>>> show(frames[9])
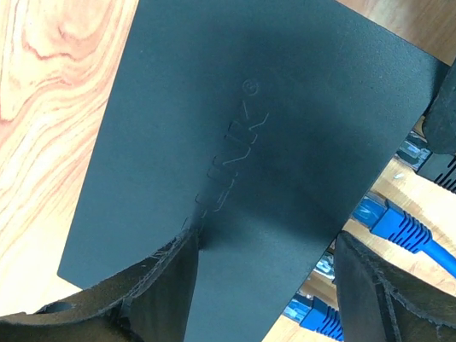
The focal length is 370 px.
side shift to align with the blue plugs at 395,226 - 5.1 cm right
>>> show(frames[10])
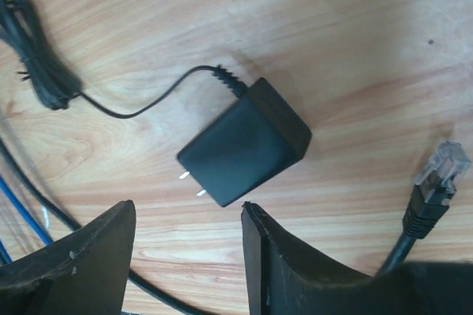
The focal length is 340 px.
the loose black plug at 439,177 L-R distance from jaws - 9.3 cm right
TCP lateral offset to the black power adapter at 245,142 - 2.6 cm right
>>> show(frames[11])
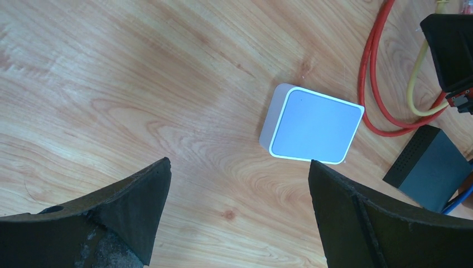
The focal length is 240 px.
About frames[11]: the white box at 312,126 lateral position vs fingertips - 7.2 cm right
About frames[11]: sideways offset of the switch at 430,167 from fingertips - 27.5 cm right
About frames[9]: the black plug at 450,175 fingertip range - 7.3 cm
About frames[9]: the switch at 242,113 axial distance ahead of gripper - 2.2 cm
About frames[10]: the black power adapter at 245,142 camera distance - 14.1 cm
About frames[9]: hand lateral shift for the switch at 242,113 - 0.8 cm left
